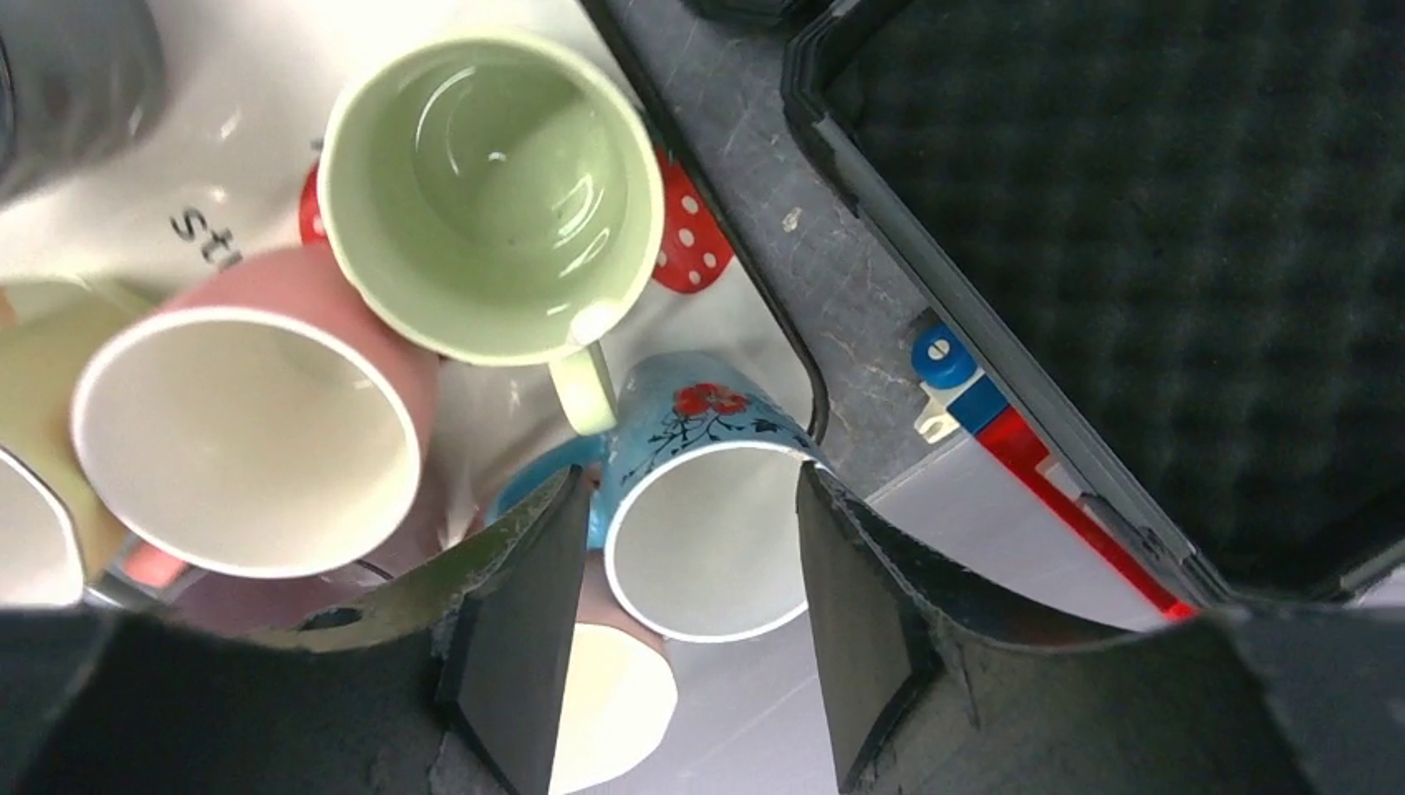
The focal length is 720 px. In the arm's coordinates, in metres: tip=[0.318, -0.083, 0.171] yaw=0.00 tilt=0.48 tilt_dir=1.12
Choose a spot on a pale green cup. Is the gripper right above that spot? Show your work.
Pale green cup: at (491, 196)
Where the gripper would land: (606, 270)
Gap right in the picture ~ -0.041 m
Gap up in the picture ~ 0.032 m
Picture right, in the arm's axes = (cos(yaw), sin(yaw)) = (cos(0.00), sin(0.00)) = (1.000, 0.000)
Picture up, in the arm's axes = (-sin(yaw), cos(yaw)) = (0.000, 1.000)
Move = gap right * picture right + gap up * picture up = -0.041 * (1.000, 0.000) + 0.032 * (0.000, 1.000) = (-0.041, 0.032) m
Target = tip + move = (0.318, -0.083) + (-0.041, 0.032) = (0.277, -0.051) m
Distance to move = sqrt((-0.041)**2 + 0.032**2) = 0.052 m
Lined up (within 0.02 m)? 0.052 >= 0.02, so no
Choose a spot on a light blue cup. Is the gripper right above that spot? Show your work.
Light blue cup: at (704, 547)
Where the gripper would land: (606, 270)
Gap right in the picture ~ 0.024 m
Gap up in the picture ~ -0.087 m
Picture right, in the arm's axes = (cos(yaw), sin(yaw)) = (cos(0.00), sin(0.00)) = (1.000, 0.000)
Picture up, in the arm's axes = (-sin(yaw), cos(yaw)) = (0.000, 1.000)
Move = gap right * picture right + gap up * picture up = 0.024 * (1.000, 0.000) + (-0.087) * (0.000, 1.000) = (0.024, -0.087) m
Target = tip + move = (0.318, -0.083) + (0.024, -0.087) = (0.342, -0.170) m
Distance to move = sqrt(0.024**2 + (-0.087)**2) = 0.090 m
Lined up (within 0.02 m)? 0.090 >= 0.02, so no
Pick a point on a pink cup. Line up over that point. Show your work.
Pink cup: at (246, 439)
Where the gripper would land: (606, 270)
Gap right in the picture ~ -0.124 m
Gap up in the picture ~ -0.031 m
Picture right, in the arm's axes = (cos(yaw), sin(yaw)) = (cos(0.00), sin(0.00)) = (1.000, 0.000)
Picture up, in the arm's axes = (-sin(yaw), cos(yaw)) = (0.000, 1.000)
Move = gap right * picture right + gap up * picture up = -0.124 * (1.000, 0.000) + (-0.031) * (0.000, 1.000) = (-0.124, -0.031) m
Target = tip + move = (0.318, -0.083) + (-0.124, -0.031) = (0.194, -0.114) m
Distance to move = sqrt((-0.124)**2 + (-0.031)**2) = 0.128 m
Lined up already (within 0.02 m)? 0.128 >= 0.02, so no
